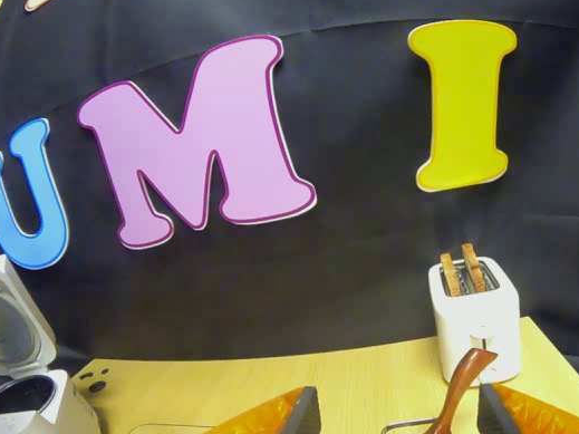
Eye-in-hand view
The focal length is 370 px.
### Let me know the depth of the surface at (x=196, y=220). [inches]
22.3 inches

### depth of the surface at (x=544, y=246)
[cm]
51.1 centimeters

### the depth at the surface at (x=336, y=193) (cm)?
53.7 centimeters

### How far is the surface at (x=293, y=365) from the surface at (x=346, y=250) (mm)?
299 millimeters

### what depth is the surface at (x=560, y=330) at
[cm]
52.0 centimeters

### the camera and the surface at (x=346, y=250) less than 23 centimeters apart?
No

